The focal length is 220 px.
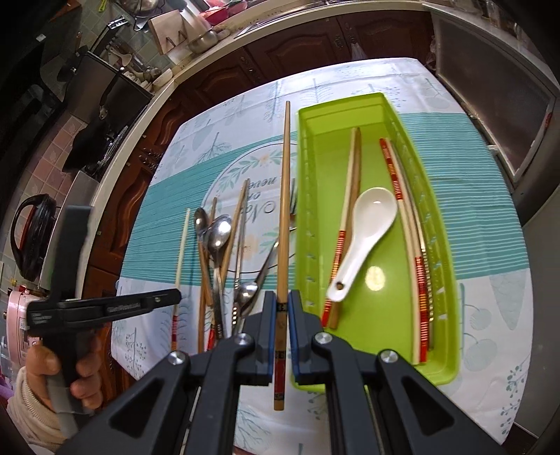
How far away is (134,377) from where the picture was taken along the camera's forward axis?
10.00 inches

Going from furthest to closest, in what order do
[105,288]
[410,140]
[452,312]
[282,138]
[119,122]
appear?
1. [119,122]
2. [105,288]
3. [282,138]
4. [410,140]
5. [452,312]

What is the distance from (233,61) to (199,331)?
90.4 cm

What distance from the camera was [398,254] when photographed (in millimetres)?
171

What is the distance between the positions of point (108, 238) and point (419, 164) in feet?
2.254

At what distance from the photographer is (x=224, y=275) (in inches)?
9.59

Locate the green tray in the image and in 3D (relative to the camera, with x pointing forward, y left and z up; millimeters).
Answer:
(441, 266), at (125, -119, -19)

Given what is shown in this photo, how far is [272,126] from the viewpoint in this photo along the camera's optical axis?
32.4cm

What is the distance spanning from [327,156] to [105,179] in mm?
593

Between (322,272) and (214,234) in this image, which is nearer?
(322,272)

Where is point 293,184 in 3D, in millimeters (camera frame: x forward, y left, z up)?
(255, -15, 69)

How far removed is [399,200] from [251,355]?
18.6cm

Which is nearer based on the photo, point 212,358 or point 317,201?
point 212,358

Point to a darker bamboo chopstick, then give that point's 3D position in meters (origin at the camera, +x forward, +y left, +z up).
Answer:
[284,217], at (0.137, -0.002, 0.015)

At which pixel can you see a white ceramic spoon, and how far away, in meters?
[364, 238], 0.178 meters

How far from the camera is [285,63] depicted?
2.040 ft

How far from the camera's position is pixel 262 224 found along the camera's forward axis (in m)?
0.252

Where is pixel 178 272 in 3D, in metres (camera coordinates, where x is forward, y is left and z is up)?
(0.281, 0.147, -0.044)

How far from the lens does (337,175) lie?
229mm

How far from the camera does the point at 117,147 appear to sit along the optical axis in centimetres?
53.2
